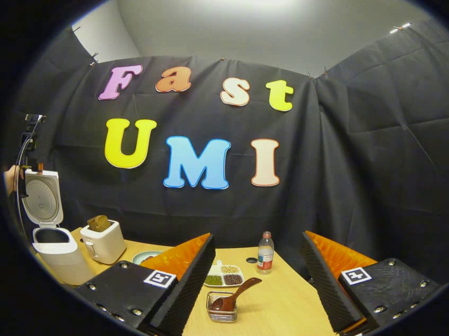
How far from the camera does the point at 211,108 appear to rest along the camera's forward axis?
95.9 cm

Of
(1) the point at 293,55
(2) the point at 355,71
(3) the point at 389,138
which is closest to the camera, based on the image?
(3) the point at 389,138

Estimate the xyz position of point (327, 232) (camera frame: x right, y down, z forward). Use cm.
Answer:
(51.9, 39.9, 70.9)

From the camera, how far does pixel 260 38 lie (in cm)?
139.6

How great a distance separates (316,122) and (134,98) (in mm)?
1191

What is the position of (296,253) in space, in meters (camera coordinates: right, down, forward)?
(0.390, 0.573, 0.802)

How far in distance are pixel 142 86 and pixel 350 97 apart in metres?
1.307

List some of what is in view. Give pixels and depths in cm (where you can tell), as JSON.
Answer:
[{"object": "clear bottle", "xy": [265, 252]}, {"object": "light wood desk", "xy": [281, 309]}, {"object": "wire chopstick holder", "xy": [222, 309]}, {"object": "pale plate", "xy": [144, 256], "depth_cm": 60.9}]

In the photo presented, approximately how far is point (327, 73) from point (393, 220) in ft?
4.058

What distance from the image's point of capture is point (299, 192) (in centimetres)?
90.9

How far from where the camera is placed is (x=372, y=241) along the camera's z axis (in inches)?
19.39

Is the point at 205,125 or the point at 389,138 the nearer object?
the point at 389,138

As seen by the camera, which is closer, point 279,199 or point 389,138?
point 389,138

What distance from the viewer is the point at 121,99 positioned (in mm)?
854

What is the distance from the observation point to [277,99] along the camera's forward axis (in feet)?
3.388

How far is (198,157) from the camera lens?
3.026 ft

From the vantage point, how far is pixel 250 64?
1.048 metres

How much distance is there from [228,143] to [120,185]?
0.699 m
